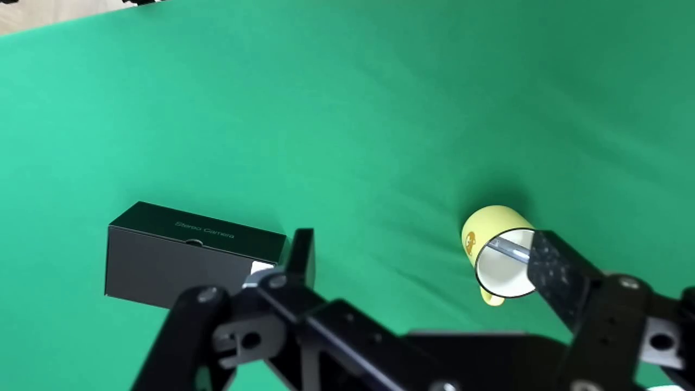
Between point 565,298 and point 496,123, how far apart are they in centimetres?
39.6

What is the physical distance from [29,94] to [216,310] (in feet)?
1.79

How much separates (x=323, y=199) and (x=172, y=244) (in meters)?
0.19

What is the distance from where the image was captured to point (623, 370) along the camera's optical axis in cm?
7.4

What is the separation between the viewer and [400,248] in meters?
0.56

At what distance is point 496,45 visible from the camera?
46.0cm

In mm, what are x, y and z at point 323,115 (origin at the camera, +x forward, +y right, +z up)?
(487, -32, 100)

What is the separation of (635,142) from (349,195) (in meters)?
0.37

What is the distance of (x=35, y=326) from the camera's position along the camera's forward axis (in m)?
0.60

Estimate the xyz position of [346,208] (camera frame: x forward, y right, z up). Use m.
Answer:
(0.533, -0.004, -0.014)

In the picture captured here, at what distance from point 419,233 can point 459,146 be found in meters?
0.13

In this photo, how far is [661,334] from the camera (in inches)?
4.46

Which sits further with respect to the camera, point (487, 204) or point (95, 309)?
point (95, 309)

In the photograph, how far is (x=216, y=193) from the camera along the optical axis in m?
0.53

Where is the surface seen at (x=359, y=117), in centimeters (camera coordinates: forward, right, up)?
(48.8, 1.2, 9.9)

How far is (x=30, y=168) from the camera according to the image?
517 millimetres

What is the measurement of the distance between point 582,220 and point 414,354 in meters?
0.56

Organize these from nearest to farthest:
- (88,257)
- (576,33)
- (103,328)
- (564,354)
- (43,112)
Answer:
(564,354)
(576,33)
(43,112)
(88,257)
(103,328)

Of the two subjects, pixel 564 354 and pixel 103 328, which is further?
pixel 103 328

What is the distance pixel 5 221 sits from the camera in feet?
1.78

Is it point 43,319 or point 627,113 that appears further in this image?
point 43,319

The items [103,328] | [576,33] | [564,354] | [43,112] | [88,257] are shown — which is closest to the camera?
[564,354]

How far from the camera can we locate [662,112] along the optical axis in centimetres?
49.2
